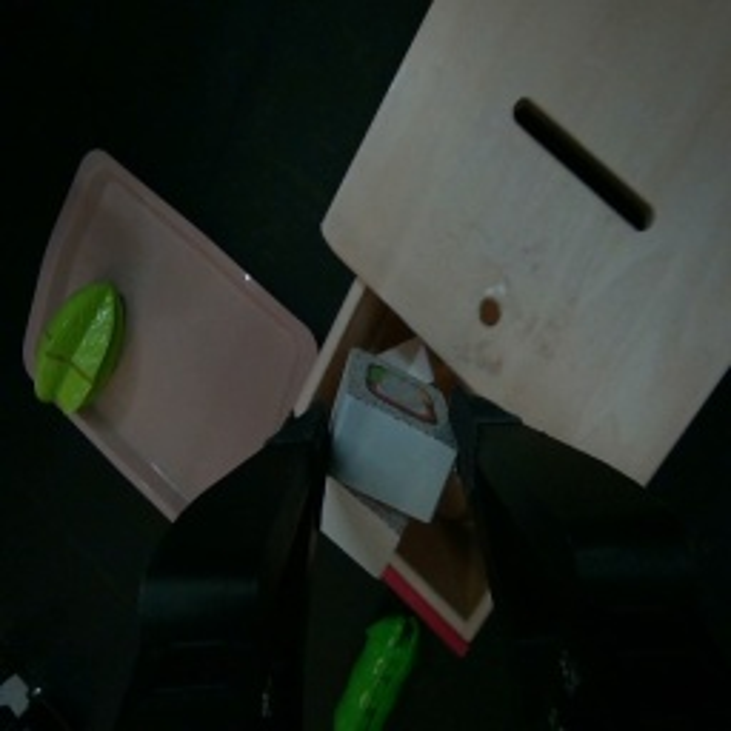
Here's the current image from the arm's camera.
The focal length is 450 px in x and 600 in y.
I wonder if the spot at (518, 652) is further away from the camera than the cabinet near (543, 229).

No.

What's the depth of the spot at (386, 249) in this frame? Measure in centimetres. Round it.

19 cm or so.

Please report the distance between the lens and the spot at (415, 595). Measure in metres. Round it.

I'd estimate 0.21 m.

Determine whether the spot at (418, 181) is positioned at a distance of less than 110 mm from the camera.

No.

